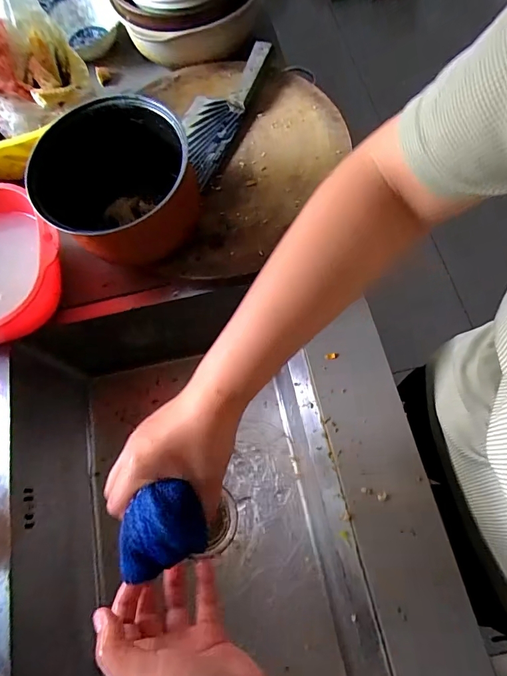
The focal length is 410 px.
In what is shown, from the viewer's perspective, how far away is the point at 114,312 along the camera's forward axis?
21.20 inches

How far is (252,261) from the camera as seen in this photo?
0.518 meters

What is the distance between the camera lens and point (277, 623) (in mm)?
565

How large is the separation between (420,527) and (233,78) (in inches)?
25.29

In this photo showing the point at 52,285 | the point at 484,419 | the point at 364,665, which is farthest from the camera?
the point at 364,665

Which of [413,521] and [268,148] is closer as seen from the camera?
[413,521]

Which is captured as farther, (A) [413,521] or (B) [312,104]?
(B) [312,104]

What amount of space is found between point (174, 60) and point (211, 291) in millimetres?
370

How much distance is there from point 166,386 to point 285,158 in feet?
1.380

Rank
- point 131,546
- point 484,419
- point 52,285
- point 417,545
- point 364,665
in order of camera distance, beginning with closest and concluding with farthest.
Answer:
point 131,546, point 484,419, point 417,545, point 52,285, point 364,665

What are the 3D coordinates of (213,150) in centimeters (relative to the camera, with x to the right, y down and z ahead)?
(-5.4, -25.6, 56.0)

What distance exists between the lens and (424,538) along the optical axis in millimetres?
423

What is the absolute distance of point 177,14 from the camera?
55.7 cm

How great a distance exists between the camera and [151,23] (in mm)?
557

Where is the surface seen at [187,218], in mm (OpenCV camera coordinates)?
(-85, -155, 531)

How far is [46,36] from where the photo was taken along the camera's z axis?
0.527m

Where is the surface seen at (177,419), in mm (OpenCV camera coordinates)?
(-57, 61, 307)

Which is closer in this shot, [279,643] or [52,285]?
[52,285]

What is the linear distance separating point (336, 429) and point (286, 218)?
10.71 inches

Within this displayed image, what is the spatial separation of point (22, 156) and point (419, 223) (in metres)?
0.526

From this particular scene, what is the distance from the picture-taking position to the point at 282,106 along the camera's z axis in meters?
0.572

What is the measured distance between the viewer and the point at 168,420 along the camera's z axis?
0.309 m

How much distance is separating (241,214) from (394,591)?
0.461 m
